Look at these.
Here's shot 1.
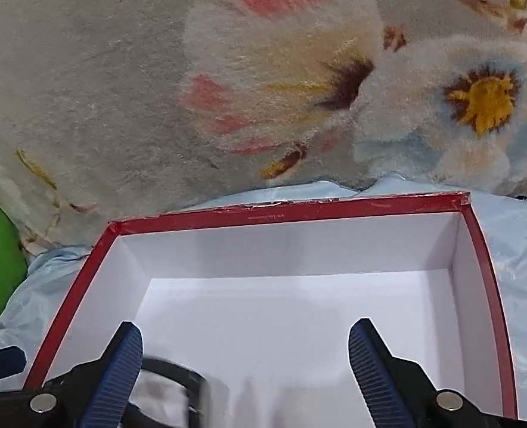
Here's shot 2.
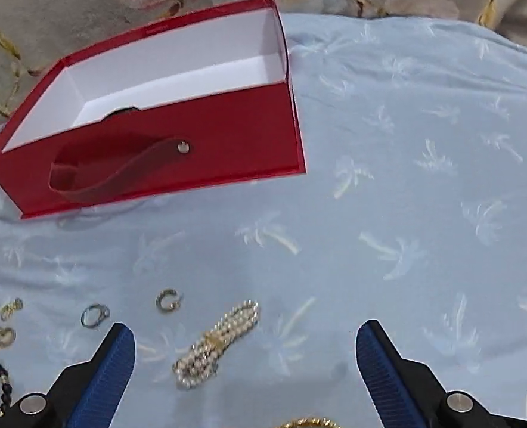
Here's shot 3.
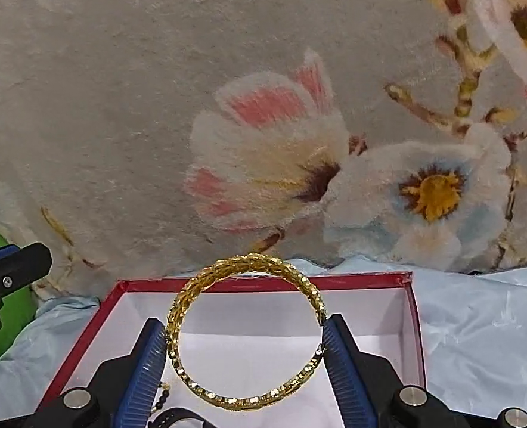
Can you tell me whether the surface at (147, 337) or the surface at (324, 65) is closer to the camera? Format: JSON {"result": "surface at (147, 337)"}
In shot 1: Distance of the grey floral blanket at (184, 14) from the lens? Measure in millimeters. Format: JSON {"result_mm": 246}
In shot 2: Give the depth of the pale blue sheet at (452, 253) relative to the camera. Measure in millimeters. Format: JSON {"result_mm": 238}
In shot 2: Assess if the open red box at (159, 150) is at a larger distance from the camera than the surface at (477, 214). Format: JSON {"result": true}
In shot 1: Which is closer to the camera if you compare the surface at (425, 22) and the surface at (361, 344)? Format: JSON {"result": "surface at (361, 344)"}
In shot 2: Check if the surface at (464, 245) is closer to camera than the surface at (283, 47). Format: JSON {"result": true}
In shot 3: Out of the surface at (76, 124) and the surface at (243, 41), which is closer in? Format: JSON {"result": "surface at (243, 41)"}
